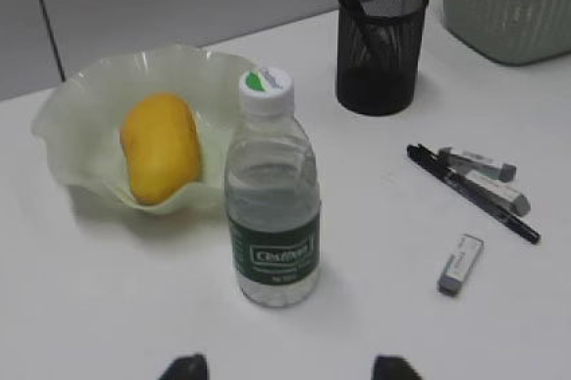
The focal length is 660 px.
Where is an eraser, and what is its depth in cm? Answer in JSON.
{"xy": [458, 265], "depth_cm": 47.5}
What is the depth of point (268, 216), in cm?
40.3
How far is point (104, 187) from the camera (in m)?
0.504
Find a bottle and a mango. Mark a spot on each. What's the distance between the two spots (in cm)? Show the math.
Bottle: at (270, 171), depth: about 38.7 cm
Mango: at (157, 130), depth: about 52.8 cm
Difference in the image plane: about 10.1 cm
Depth difference = 52.8 - 38.7 = 14.1 cm
Distance = sqrt(difference in the image plane^2 + depth difference^2) = sqrt(10.1^2 + 14.1^2) = 17.3 cm
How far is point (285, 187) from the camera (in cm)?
39.4
